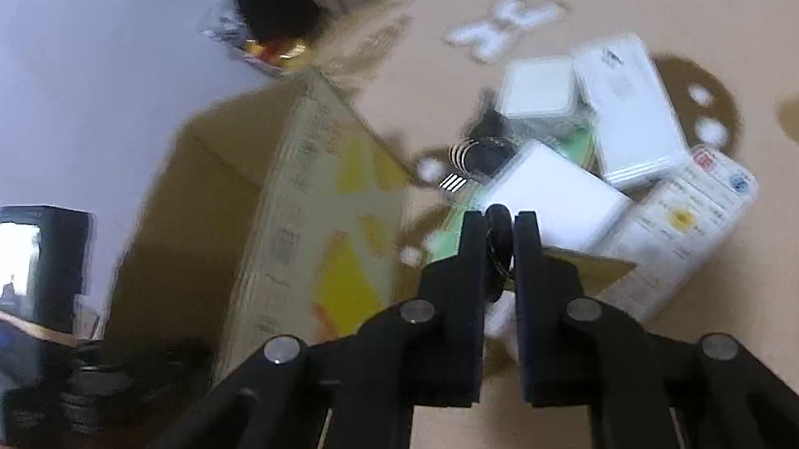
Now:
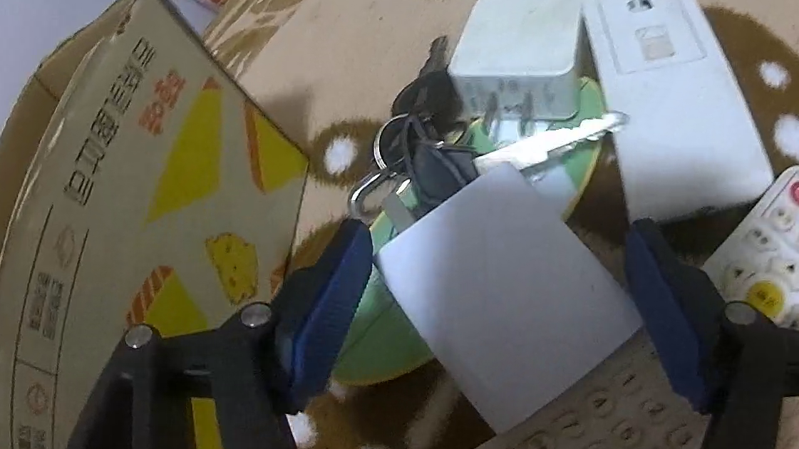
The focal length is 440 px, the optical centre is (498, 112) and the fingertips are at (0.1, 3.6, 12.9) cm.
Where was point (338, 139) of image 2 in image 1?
[427, 159]
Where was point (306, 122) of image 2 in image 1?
[404, 150]
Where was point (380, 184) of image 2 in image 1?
[459, 181]
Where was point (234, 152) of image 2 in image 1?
[369, 167]
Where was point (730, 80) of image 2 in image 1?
[666, 104]
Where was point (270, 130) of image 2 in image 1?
[386, 155]
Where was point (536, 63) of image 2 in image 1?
[549, 104]
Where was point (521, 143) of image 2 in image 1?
[543, 150]
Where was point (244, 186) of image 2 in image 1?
[375, 188]
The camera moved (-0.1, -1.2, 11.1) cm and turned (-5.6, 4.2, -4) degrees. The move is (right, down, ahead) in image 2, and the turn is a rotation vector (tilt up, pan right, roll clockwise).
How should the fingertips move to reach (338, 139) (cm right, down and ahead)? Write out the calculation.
Same point in image 1: (427, 159)
Lens distortion: too large to triangulate
Depth ≈ 18.8 cm
Right of the camera ≈ -7.2 cm
Down from the camera ≈ 1.2 cm
From the fingertips = (right, down, depth) − fingertips = (-7.2, 1.2, 18.8) − (0.1, 3.6, 12.9) = (-7.3, -2.4, 5.9) cm
Would the fingertips close on that exact spot? no
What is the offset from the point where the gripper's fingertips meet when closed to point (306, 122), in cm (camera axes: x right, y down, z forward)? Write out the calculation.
Same point in image 1: (404, 150)
Lens distortion: too large to triangulate
Depth ≈ 20.2 cm
Right of the camera ≈ -9.5 cm
Down from the camera ≈ 0.5 cm
From the fingertips = (right, down, depth) − fingertips = (-9.5, 0.5, 20.2) − (0.1, 3.6, 12.9) = (-9.6, -3.1, 7.3) cm
Would the fingertips close on that exact spot? no
